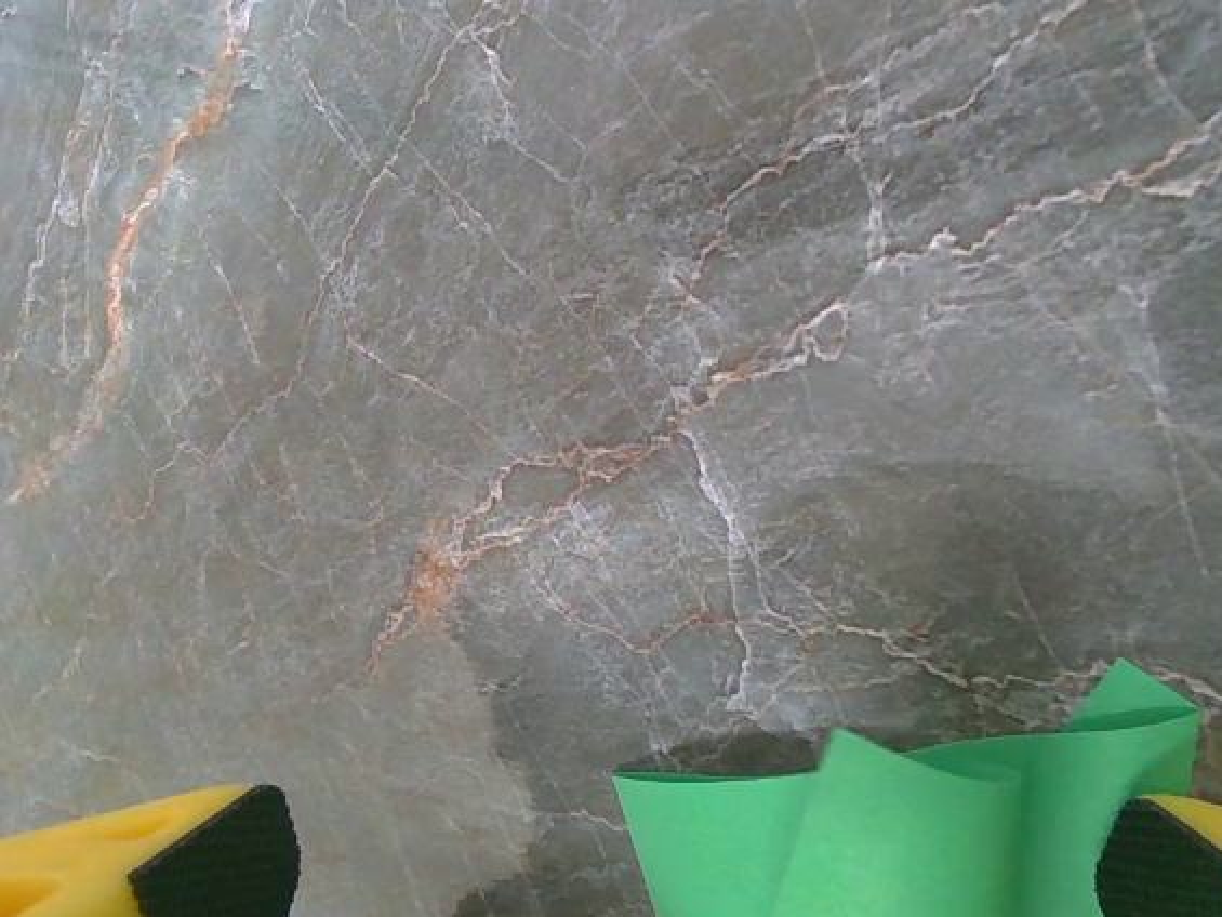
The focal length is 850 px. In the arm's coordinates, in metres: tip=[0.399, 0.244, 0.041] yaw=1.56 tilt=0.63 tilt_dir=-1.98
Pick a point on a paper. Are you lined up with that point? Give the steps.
Paper: pixel (931, 887)
Spot straight below the gripper: (805, 741)
Error right in the picture: about 0.020 m
Error up in the picture: about -0.011 m
Picture right, in the arm's axes = (cos(yaw), sin(yaw)) = (cos(1.56), sin(1.56)) = (0.011, 1.000)
Picture up, in the arm's axes = (-sin(yaw), cos(yaw)) = (-1.000, 0.011)
Move = error right * picture right + error up * picture up = 0.020 * (0.011, 1.000) + (-0.011) * (-1.000, 0.011) = (0.011, 0.020) m
New position = tip + move = (0.399, 0.244) + (0.011, 0.020) = (0.410, 0.264) m
Distance to move = sqrt(0.011^2 + 0.020^2) = 0.023 m
Lined up (within 0.02 m)? 0.023 >= 0.02, so no
